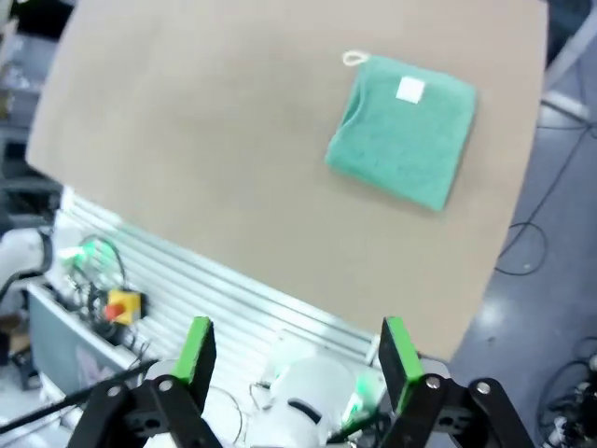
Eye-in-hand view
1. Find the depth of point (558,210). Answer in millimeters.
1078 mm
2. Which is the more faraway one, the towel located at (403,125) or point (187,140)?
Point (187,140)
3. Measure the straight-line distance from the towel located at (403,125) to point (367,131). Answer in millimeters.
49 mm
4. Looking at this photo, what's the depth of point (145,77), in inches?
23.4 in
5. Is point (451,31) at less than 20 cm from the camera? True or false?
False
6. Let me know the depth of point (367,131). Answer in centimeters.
42.6 cm
